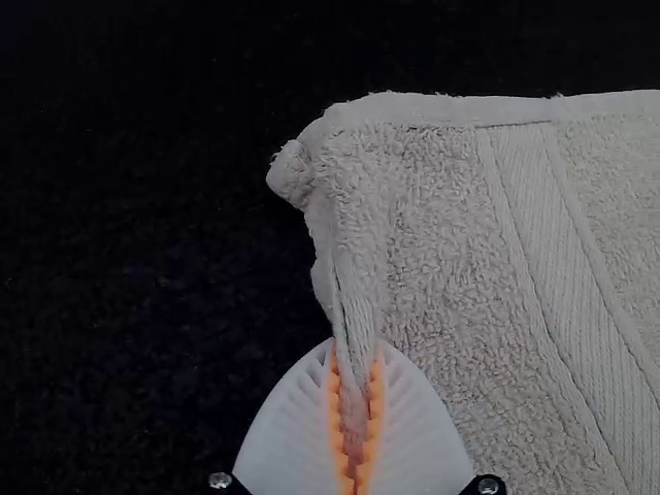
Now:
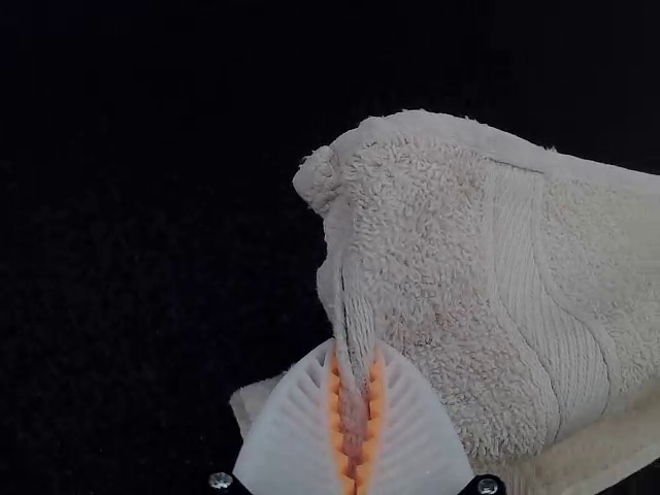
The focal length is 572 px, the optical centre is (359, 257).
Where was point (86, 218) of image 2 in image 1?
out of view
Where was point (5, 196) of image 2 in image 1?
out of view
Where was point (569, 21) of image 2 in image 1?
out of view
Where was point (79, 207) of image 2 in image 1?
out of view
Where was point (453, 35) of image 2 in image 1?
out of view
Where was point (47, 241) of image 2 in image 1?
out of view
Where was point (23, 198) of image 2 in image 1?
out of view
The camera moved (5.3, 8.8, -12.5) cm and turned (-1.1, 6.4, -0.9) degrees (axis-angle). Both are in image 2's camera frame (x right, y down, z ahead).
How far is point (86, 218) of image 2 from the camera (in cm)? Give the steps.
Same point in image 1: out of view, so can't triangulate
Estimated depth ≈ 20.0 cm
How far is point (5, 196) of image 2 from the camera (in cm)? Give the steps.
Same point in image 1: out of view, so can't triangulate
Estimated depth ≈ 19.7 cm
